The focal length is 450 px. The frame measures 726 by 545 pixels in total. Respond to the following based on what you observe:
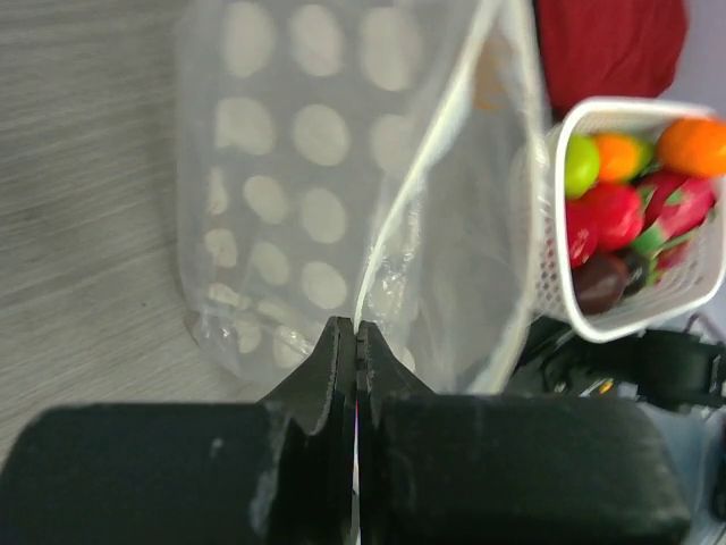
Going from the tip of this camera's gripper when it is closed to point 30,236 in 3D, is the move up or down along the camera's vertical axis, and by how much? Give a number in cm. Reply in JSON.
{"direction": "up", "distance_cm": 4.2}

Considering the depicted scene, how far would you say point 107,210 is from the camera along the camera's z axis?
0.978 ft

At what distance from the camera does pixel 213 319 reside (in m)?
0.334

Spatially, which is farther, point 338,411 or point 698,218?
point 698,218

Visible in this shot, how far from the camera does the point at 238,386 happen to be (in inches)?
13.67

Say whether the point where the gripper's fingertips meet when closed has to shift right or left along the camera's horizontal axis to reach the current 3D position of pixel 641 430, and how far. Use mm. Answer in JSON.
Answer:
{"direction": "right", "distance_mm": 24}

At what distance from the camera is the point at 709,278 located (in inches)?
22.29

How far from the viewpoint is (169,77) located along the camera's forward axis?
31.5 cm

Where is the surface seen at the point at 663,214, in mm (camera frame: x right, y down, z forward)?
(353, -72, 520)

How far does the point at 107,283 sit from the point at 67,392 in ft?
0.247

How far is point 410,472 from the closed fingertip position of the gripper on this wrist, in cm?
11.4

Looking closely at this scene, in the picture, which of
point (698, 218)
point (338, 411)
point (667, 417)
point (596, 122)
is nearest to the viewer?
point (338, 411)

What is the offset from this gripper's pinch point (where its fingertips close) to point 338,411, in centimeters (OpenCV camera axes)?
(-0.1, 0.7, -6.8)

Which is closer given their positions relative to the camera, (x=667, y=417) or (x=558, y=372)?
(x=558, y=372)

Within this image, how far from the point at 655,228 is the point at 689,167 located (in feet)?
0.247

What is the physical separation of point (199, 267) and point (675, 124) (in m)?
0.541

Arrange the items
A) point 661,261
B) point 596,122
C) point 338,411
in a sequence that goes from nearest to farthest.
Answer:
point 338,411 → point 596,122 → point 661,261

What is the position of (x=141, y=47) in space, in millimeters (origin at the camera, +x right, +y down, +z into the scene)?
(-154, -158, 305)

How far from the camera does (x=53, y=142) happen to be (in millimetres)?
282

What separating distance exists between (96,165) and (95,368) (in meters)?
0.136

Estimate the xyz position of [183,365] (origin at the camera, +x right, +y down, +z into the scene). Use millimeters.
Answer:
(-133, 66, 326)

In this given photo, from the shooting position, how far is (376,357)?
10.8 cm

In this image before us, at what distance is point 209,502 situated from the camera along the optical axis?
0.030 m

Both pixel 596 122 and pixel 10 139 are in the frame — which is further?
pixel 596 122

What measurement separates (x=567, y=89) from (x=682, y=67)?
0.250 metres

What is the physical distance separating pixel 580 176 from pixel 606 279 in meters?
0.112

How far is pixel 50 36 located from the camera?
280 mm
